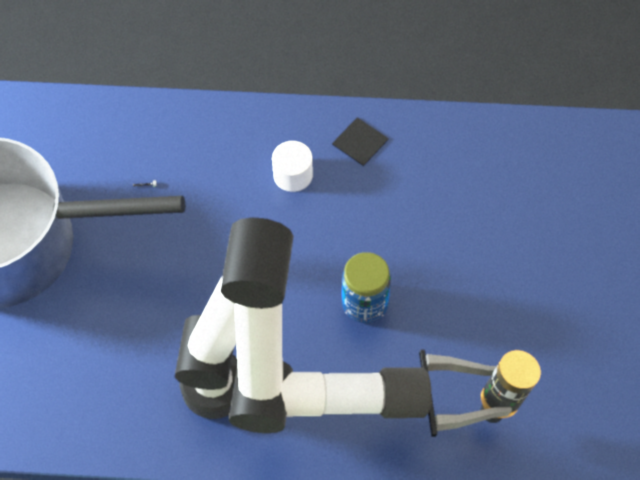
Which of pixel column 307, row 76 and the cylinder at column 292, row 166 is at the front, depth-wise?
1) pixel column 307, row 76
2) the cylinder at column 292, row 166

2

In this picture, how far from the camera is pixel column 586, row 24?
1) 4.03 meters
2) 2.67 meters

2

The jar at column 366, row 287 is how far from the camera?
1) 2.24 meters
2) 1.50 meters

2

